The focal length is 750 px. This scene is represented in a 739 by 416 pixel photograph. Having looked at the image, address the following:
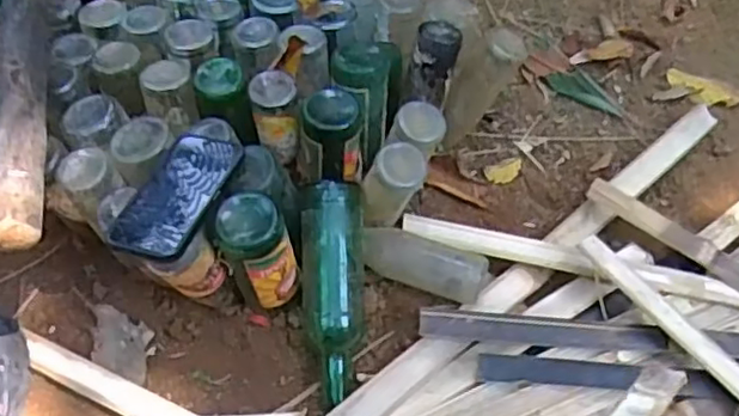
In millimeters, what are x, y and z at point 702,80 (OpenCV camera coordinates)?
(518, -198, 1169)

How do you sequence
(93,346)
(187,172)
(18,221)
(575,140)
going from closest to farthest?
(18,221)
(187,172)
(93,346)
(575,140)

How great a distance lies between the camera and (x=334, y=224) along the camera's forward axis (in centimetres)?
85.3

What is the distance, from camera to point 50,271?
35.75 inches

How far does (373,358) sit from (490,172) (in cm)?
32.4

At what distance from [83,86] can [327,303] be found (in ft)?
1.225

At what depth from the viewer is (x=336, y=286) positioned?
2.760ft

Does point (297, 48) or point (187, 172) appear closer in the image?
point (187, 172)

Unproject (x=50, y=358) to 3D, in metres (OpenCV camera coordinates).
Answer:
(-0.363, 0.171, 0.857)

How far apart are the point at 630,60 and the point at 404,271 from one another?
1.884ft

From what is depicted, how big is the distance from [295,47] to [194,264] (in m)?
0.285

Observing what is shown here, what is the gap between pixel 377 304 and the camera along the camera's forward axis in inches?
35.14

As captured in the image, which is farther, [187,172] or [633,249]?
[633,249]

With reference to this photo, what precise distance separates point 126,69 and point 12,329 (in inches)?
12.58

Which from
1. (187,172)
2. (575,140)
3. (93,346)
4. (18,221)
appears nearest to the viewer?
(18,221)

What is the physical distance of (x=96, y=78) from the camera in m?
0.867

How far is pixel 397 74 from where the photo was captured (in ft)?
3.253

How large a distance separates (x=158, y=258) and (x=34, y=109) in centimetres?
21.2

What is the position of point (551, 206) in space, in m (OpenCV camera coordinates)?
(0.247, -0.002, 1.018)

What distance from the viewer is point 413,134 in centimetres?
85.1

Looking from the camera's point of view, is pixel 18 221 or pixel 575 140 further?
pixel 575 140

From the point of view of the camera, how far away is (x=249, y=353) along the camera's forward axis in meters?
0.871

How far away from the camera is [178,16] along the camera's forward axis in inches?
36.69
